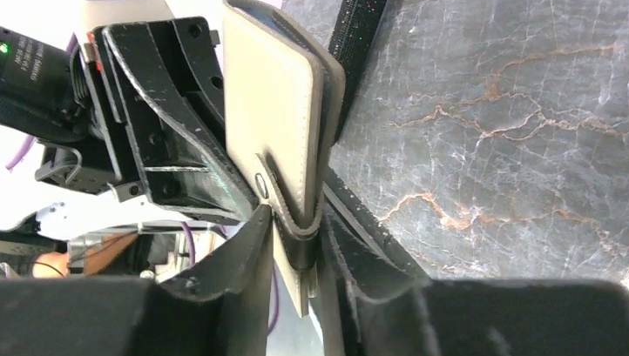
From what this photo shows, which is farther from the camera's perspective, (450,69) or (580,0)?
(450,69)

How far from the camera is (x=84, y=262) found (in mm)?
762

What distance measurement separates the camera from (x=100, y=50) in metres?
0.187

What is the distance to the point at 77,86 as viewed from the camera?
23.8 centimetres

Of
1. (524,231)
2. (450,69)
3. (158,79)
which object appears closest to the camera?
(158,79)

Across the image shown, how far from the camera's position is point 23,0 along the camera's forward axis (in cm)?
54.0

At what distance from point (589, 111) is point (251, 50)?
17.1 centimetres

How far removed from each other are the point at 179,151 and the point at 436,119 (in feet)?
0.616

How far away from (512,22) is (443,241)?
150mm

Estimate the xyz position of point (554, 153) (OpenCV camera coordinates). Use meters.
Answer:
(0.129, -0.013, 0.206)

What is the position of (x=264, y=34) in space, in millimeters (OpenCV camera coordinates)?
(-17, -48, 124)

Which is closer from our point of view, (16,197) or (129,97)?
(129,97)

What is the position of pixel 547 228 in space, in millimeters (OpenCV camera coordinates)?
(125, 27, 207)

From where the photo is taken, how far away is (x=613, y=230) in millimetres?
180

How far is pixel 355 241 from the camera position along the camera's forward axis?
10.3 cm

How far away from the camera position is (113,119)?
207mm

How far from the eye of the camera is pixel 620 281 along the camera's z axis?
17.6 centimetres

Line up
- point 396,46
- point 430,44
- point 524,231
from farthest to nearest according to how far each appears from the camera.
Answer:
point 396,46 → point 430,44 → point 524,231

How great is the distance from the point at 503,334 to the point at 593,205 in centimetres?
18.6

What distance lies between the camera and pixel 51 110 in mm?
236

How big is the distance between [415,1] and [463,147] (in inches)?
5.52

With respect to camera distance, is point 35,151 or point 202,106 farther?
point 35,151

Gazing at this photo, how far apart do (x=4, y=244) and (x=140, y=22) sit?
0.399m
